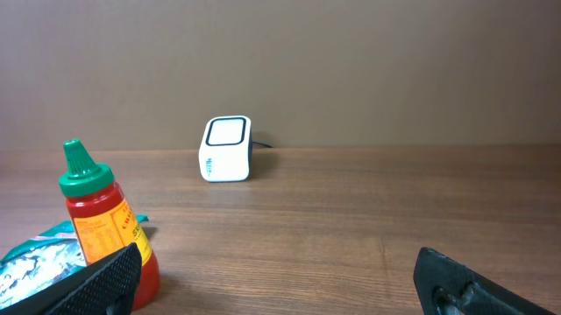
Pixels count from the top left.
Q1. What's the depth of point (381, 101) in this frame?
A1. about 563 millimetres

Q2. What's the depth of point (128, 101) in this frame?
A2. about 638 millimetres

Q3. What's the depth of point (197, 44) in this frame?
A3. about 559 millimetres

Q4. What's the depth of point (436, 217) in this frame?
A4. about 387 millimetres

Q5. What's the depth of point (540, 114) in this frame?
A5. about 534 millimetres

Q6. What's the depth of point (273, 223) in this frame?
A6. about 401 millimetres

